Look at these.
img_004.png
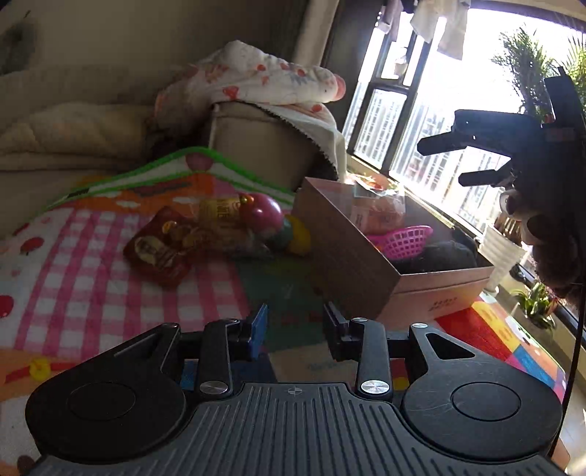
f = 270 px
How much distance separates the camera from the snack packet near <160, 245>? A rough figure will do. approximately 9in
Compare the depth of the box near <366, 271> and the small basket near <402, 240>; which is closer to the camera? the box
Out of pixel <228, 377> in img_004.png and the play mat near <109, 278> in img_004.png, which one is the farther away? the play mat near <109, 278> in img_004.png
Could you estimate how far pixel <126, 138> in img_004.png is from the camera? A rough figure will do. approximately 18in
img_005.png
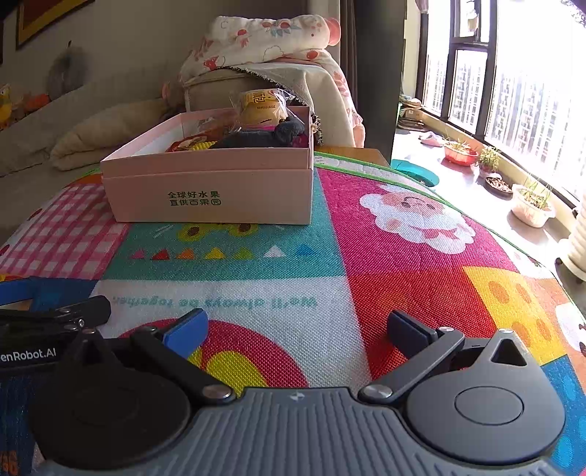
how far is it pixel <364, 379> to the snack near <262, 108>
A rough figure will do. approximately 10in
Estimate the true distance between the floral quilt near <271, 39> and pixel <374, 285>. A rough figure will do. approximately 18in
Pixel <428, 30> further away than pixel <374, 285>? yes
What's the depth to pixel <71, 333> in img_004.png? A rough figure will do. approximately 5in
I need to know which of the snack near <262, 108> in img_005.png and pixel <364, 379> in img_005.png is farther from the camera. the snack near <262, 108> in img_005.png
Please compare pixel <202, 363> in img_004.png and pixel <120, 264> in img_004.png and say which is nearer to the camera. pixel <202, 363> in img_004.png
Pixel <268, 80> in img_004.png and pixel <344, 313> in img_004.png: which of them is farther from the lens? pixel <268, 80> in img_004.png
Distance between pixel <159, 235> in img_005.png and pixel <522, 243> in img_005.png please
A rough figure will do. approximately 63in
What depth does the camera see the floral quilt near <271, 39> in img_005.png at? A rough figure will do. approximately 15in
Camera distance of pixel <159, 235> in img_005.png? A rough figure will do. approximately 9in
